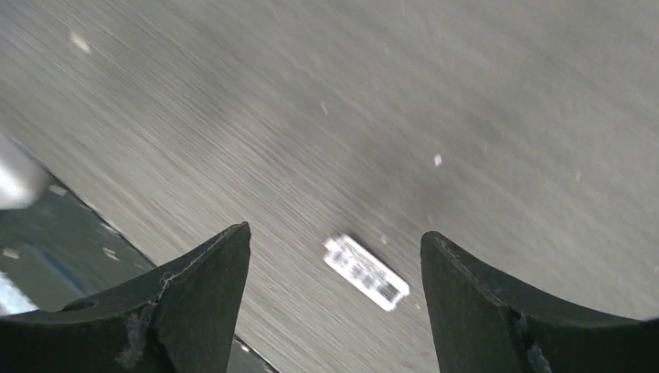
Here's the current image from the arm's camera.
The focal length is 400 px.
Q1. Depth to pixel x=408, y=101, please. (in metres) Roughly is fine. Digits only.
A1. 0.25

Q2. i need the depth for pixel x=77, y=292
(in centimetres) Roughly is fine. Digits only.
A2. 32

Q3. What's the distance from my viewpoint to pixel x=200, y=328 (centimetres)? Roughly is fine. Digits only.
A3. 10

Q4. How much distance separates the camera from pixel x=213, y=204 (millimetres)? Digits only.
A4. 289

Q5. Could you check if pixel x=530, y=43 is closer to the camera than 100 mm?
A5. No

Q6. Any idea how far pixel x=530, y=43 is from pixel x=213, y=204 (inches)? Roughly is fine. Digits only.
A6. 9

